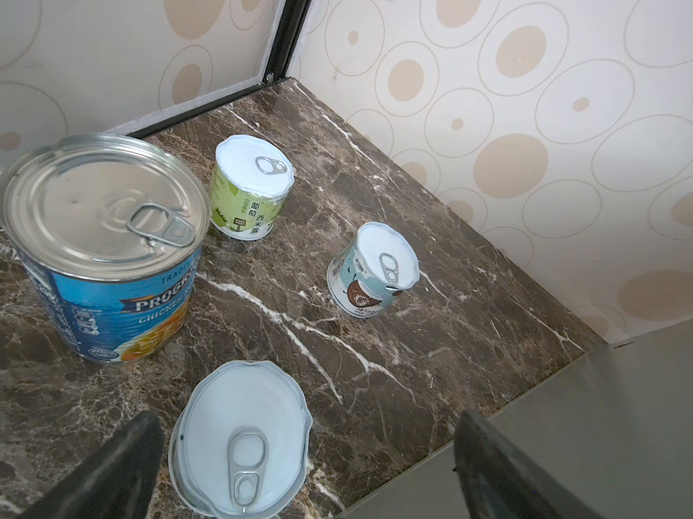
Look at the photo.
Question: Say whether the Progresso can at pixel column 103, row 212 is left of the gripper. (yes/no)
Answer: Yes

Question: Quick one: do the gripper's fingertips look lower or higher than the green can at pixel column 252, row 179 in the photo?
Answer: Lower

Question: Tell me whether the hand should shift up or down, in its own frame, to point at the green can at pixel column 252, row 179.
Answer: Up

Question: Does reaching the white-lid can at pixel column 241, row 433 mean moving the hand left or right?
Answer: Left

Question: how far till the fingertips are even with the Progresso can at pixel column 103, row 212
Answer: 0.075 meters

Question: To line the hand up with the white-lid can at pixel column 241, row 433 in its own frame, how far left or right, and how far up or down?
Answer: Left 0.033 meters, then down 0.060 meters

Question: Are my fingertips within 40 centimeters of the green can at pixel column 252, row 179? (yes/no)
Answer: Yes

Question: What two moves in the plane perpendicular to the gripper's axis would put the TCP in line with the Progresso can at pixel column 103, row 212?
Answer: Left 0.094 meters, then up 0.045 meters

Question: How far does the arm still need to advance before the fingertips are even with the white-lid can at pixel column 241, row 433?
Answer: 0.042 meters

